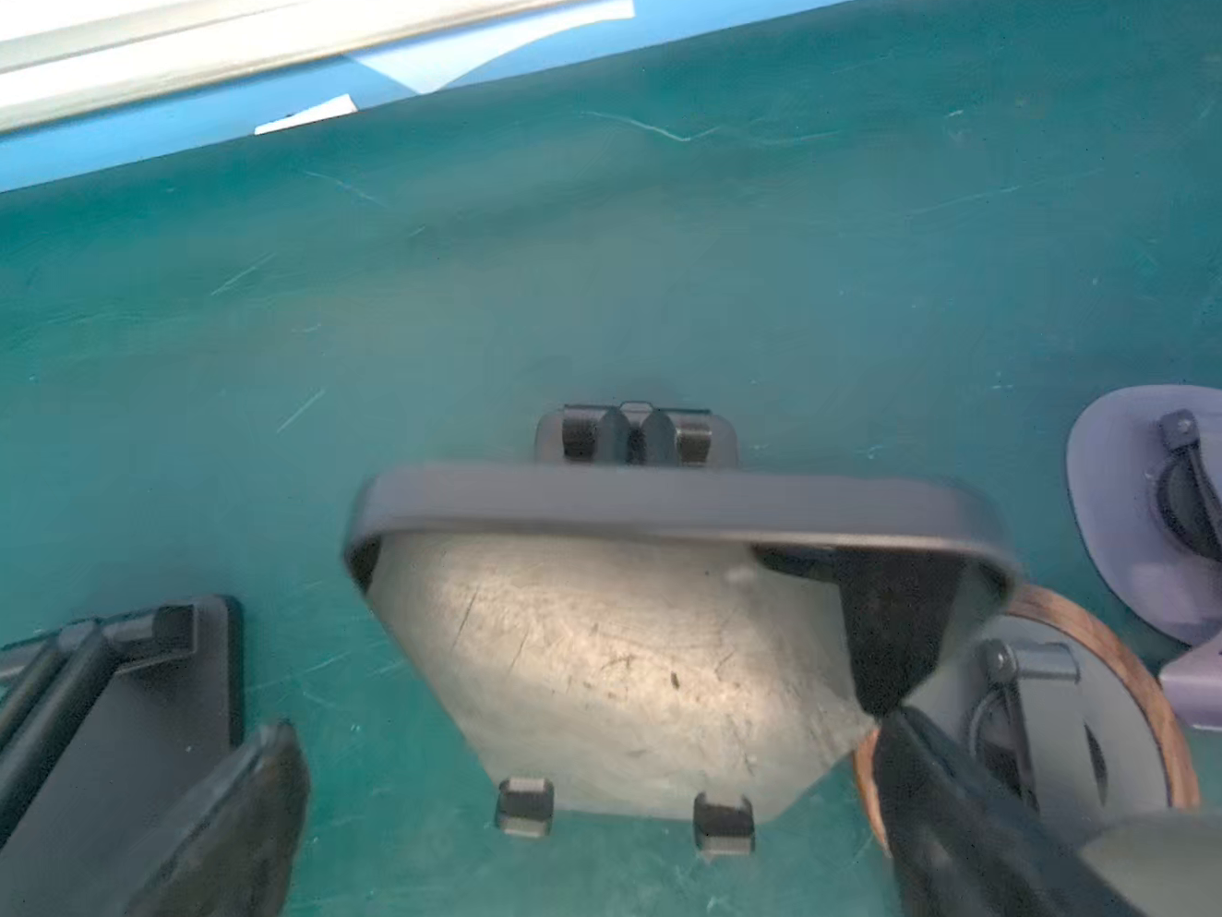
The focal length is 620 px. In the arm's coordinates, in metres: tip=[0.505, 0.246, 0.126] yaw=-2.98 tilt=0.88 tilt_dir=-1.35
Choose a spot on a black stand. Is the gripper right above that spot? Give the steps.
Black stand: at (109, 728)
Spot straight below the gripper: (594, 741)
Gap right in the image: about -0.153 m
Gap up in the image: about 0.003 m
Image right, in the arm's axes = (cos(yaw), sin(yaw)) = (cos(-2.98), sin(-2.98)) = (-0.987, -0.161)
Image up, in the arm's axes = (-sin(yaw), cos(yaw)) = (0.161, -0.987)
Move = gap right * image right + gap up * image up = -0.153 * (-0.987, -0.161) + 0.003 * (0.161, -0.987) = (0.151, 0.022) m
Target = tip + move = (0.505, 0.246) + (0.151, 0.022) = (0.656, 0.268) m
Distance to move = sqrt(0.151^2 + 0.022^2) = 0.153 m
Lined up (within 0.02 m)? 0.153 >= 0.02, so no
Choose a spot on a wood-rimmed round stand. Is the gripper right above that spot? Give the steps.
Wood-rimmed round stand: at (1078, 748)
Spot straight below the gripper: (594, 741)
Gap right in the image: about 0.131 m
Gap up in the image: about 0.000 m
Image right, in the arm's axes = (cos(yaw), sin(yaw)) = (cos(-2.98), sin(-2.98)) = (-0.987, -0.161)
Image up, in the arm's axes = (-sin(yaw), cos(yaw)) = (0.161, -0.987)
Move = gap right * image right + gap up * image up = 0.131 * (-0.987, -0.161) + 0.000 * (0.161, -0.987) = (-0.129, -0.021) m
Target = tip + move = (0.505, 0.246) + (-0.129, -0.021) = (0.376, 0.225) m
Distance to move = sqrt((-0.129)^2 + (-0.021)^2) = 0.131 m
Lined up (within 0.02 m)? 0.131 >= 0.02, so no
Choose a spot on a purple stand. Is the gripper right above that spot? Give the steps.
Purple stand: at (1220, 536)
Spot straight below the gripper: (594, 741)
Gap right in the image: about 0.196 m
Gap up in the image: about 0.055 m
Image right, in the arm's axes = (cos(yaw), sin(yaw)) = (cos(-2.98), sin(-2.98)) = (-0.987, -0.161)
Image up, in the arm's axes = (-sin(yaw), cos(yaw)) = (0.161, -0.987)
Move = gap right * image right + gap up * image up = 0.196 * (-0.987, -0.161) + 0.055 * (0.161, -0.987) = (-0.185, -0.086) m
Target = tip + move = (0.505, 0.246) + (-0.185, -0.086) = (0.320, 0.160) m
Distance to move = sqrt((-0.185)^2 + (-0.086)^2) = 0.204 m
Lined up (within 0.02 m)? 0.204 >= 0.02, so no
